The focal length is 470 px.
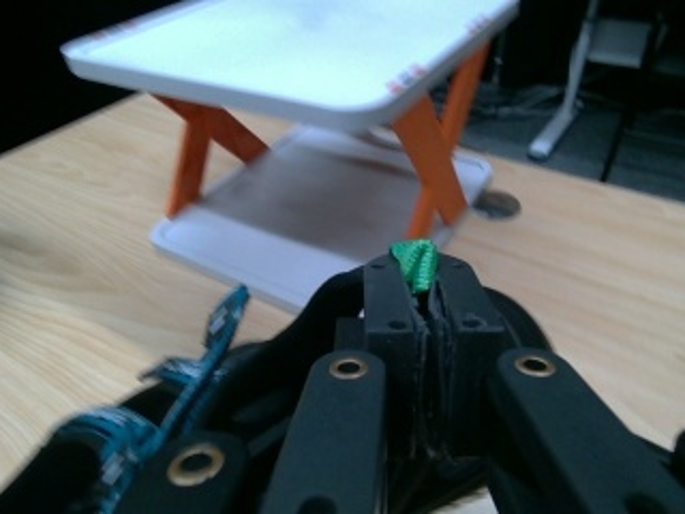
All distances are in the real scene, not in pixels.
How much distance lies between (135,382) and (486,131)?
1792 millimetres

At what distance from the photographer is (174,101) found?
39.7cm

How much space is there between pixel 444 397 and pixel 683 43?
1.797m

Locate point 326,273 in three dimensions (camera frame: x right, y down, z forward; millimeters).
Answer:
(-12, 13, 377)

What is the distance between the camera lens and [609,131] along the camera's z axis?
1793 millimetres

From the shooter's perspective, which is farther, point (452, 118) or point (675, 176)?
point (675, 176)

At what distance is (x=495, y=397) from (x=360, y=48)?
0.888ft

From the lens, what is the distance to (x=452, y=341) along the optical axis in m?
0.077

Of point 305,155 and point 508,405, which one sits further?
point 305,155

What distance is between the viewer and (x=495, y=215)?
428mm

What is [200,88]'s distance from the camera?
0.275 meters

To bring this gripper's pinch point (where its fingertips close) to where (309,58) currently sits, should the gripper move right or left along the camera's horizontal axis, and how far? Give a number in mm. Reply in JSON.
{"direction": "left", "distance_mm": 37}

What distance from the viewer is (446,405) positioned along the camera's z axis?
0.257ft

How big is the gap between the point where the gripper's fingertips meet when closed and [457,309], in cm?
3.0

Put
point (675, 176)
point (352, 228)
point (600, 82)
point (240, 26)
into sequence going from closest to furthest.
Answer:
point (240, 26) → point (352, 228) → point (675, 176) → point (600, 82)

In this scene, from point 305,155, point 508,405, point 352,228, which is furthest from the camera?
point 305,155

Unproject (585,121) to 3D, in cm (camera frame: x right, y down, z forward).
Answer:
(101.5, -56.8, 186.6)

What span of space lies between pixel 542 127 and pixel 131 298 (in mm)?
1832

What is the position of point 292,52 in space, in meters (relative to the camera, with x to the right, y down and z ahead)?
(-0.031, -0.129, 0.295)

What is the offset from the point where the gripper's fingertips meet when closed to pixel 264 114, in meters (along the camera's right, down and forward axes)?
(-0.060, -0.085, 0.149)

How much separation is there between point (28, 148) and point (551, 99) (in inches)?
79.84

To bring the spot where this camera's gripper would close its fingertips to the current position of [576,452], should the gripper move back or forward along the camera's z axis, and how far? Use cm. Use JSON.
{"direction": "back", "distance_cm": 6.0}

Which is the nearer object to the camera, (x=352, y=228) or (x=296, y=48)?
(x=296, y=48)

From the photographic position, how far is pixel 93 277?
0.411 metres

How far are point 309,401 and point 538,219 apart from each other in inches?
15.90

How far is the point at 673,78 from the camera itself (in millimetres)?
1249

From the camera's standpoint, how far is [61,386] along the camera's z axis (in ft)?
1.081
